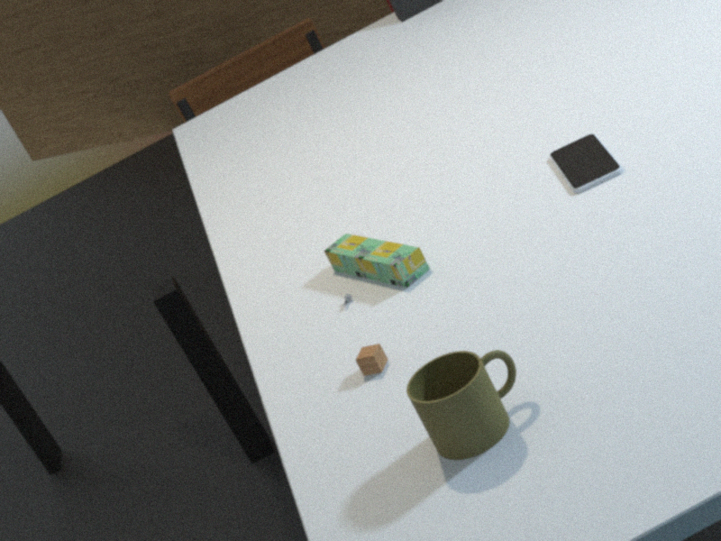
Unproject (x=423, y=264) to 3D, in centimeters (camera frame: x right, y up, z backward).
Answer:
(8.9, 0.8, -189.3)

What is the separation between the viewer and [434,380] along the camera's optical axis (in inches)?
60.18

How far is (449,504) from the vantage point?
4.673ft

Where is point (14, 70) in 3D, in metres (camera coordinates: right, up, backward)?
(-1.688, 0.975, -6.537)

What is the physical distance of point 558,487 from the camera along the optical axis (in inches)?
53.88

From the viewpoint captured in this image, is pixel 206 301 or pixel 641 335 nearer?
pixel 641 335

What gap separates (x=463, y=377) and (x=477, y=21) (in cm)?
137.2

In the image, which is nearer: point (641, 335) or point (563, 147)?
point (641, 335)

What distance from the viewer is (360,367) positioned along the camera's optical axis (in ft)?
5.652

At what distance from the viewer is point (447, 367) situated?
1526 mm

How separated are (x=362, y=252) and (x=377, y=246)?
0.076ft

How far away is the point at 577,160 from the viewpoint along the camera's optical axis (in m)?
1.971

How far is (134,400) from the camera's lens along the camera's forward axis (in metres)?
4.050

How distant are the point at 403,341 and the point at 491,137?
0.563 meters

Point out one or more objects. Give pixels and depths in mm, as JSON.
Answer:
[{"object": "mug", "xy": [463, 411], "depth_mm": 1451}, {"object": "phone", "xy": [585, 163], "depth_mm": 1949}]

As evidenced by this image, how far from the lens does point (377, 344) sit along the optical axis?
172.6 cm

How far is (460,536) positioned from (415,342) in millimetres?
417

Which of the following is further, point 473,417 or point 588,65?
point 588,65
